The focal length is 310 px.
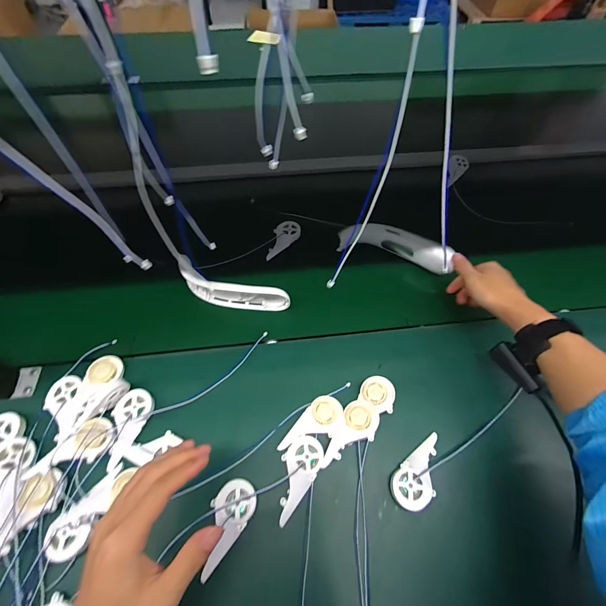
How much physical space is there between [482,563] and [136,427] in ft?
1.430

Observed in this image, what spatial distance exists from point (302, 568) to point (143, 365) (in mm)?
322

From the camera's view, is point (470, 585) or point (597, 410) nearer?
point (597, 410)

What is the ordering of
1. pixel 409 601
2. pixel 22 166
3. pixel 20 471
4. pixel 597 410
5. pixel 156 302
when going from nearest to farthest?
1. pixel 22 166
2. pixel 597 410
3. pixel 409 601
4. pixel 20 471
5. pixel 156 302

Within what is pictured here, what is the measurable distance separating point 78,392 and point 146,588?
28.5 centimetres

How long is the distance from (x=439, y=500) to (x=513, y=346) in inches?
8.29

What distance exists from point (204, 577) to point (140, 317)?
0.549 metres

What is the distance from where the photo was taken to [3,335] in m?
0.466

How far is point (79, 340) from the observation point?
589 mm

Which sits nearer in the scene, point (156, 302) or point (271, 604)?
point (271, 604)

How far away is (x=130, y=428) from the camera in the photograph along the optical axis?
0.385m

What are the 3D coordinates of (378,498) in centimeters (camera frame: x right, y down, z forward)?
(8.9, 23.1, 36.1)

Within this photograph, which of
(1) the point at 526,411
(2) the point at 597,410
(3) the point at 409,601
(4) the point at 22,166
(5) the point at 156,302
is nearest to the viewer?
(4) the point at 22,166

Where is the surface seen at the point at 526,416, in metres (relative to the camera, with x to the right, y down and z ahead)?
(0.304, 0.155, 0.415)

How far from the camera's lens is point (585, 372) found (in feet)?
1.023

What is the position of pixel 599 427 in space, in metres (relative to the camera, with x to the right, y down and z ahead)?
(0.270, 0.113, 0.278)

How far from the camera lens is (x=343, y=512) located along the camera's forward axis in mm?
357

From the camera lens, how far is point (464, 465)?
0.371 m

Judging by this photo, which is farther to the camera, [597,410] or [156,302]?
[156,302]

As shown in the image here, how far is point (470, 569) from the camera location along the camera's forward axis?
336 millimetres

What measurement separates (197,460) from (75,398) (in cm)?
25.2

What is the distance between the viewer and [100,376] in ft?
1.383

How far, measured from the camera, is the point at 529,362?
1.231ft
